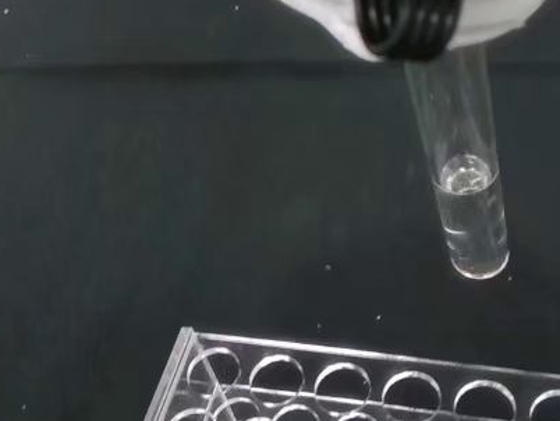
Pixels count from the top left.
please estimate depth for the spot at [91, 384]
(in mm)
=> 397 millimetres
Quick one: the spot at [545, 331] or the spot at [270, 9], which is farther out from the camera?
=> the spot at [270, 9]
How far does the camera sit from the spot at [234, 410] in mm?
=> 332 millimetres
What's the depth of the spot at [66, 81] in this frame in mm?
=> 559 millimetres
